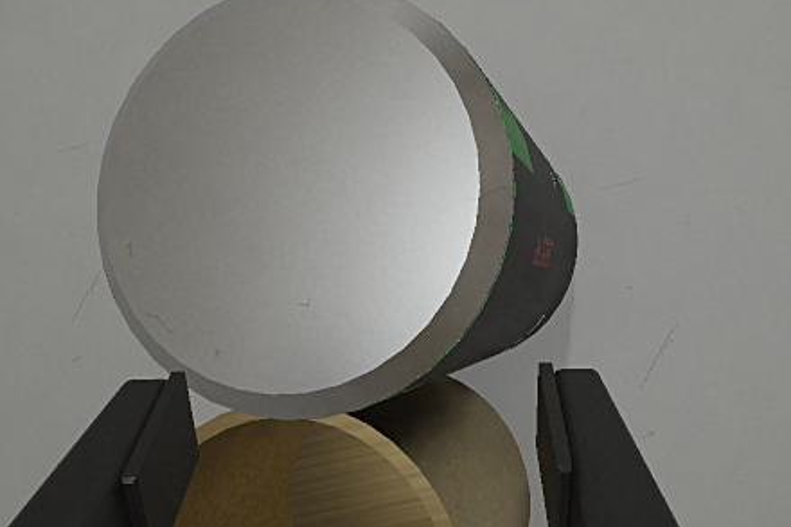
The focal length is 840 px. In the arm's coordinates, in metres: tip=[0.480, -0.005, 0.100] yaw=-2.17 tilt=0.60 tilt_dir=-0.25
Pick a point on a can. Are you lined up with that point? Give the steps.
Can: pixel (326, 204)
Where the gripper would land if it went straight down: (529, 342)
Error right in the image ~ -0.012 m
Error up in the image ~ 0.026 m
Image right, in the arm's axes = (cos(yaw), sin(yaw)) = (cos(-2.17), sin(-2.17)) = (-0.564, -0.826)
Image up, in the arm's axes = (-sin(yaw), cos(yaw)) = (0.826, -0.564)
Move = error right * image right + error up * image up = -0.012 * (-0.564, -0.826) + 0.026 * (0.826, -0.564) = (0.028, -0.005) m
Goal = tip + move = (0.480, -0.005) + (0.028, -0.005) = (0.508, -0.010) m
Length of the move = sqrt(0.028**2 + (-0.005)**2) = 0.028 m
Lined up (within 0.02 m)? 0.028 >= 0.02, so no
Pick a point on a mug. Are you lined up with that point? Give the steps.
Mug: pixel (347, 513)
Where the gripper would land if it went straight down: (529, 342)
Error right in the image ~ -0.052 m
Error up in the image ~ -0.045 m
Image right, in the arm's axes = (cos(yaw), sin(yaw)) = (cos(-2.17), sin(-2.17)) = (-0.564, -0.826)
Image up, in the arm's axes = (-sin(yaw), cos(yaw)) = (0.826, -0.564)
Move = error right * image right + error up * image up = -0.052 * (-0.564, -0.826) + (-0.045) * (0.826, -0.564) = (-0.008, 0.068) m
Goal = tip + move = (0.480, -0.005) + (-0.008, 0.068) = (0.472, 0.063) m
Length of the move = sqrt((-0.008)**2 + 0.068**2) = 0.068 m
Lined up (within 0.02 m)? 0.068 >= 0.02, so no
